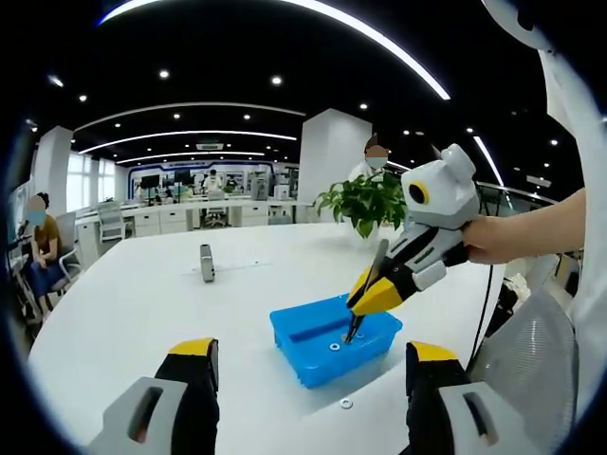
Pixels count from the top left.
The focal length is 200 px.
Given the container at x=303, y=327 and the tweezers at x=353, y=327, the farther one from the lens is the container.
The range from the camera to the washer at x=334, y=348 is 27 centimeters.
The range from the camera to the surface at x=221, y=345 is 26 centimeters.
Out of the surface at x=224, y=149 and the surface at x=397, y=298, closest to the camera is the surface at x=397, y=298.
